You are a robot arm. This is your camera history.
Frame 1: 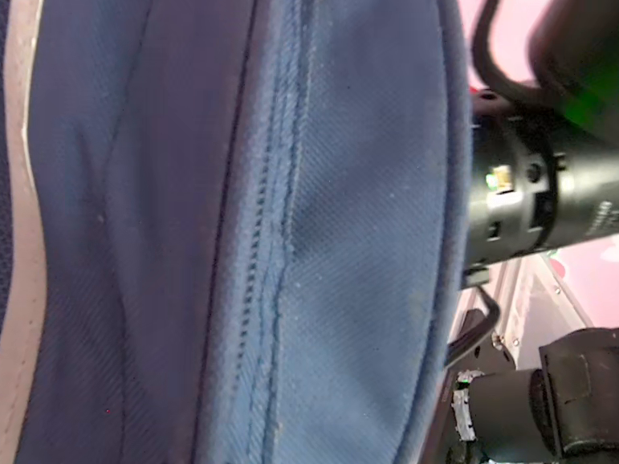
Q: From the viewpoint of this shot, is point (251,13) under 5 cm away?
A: No
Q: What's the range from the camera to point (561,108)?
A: Its depth is about 17.7 cm.
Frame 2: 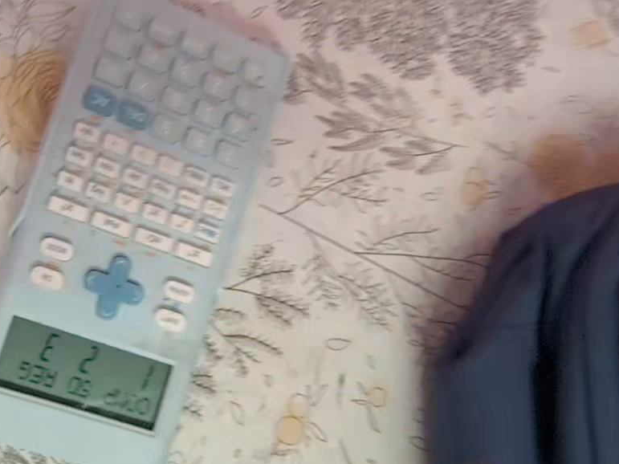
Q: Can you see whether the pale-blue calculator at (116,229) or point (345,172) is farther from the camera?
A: Point (345,172) is farther.
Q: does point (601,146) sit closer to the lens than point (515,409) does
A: No
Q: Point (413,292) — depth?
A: Its depth is about 25.8 cm.
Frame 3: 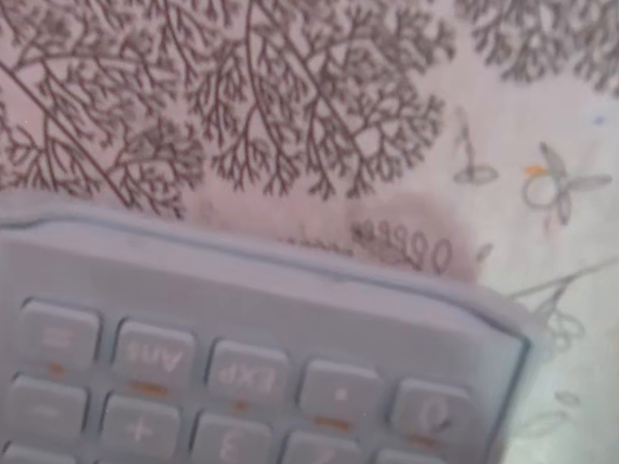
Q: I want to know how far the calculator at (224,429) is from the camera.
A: That's 7.8 cm.
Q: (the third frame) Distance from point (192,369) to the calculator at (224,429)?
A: I'd say 1.0 cm.
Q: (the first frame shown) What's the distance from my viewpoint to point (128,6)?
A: Roughly 11.2 cm.
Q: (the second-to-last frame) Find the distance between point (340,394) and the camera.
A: Looks like 24.3 cm.
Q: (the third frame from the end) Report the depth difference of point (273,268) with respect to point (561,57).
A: Estimated -6.8 cm.
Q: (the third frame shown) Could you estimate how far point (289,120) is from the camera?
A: Looks like 8.2 cm.
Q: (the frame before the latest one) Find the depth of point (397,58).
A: Close to 25.3 cm.
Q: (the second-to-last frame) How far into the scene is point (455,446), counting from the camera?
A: Depth: 23.7 cm.
